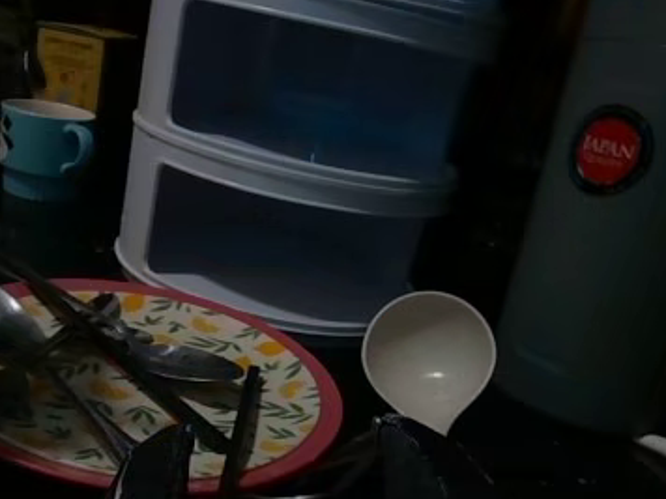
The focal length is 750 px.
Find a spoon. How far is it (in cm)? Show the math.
Position in the image: (425, 346)
Edge pixels: (376, 315), (479, 392)
Apparent size = √((479 − 376)² + (392 − 315)²) = 129 px
True size ≈ 7.2 cm
Distance = focal length × true size / apparent size = 750 × 7.2 / 129 = 41.9 cm
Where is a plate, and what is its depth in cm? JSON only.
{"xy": [47, 440], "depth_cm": 31.8}
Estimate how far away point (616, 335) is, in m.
0.416
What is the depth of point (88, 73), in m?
0.696
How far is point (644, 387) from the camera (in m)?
0.425
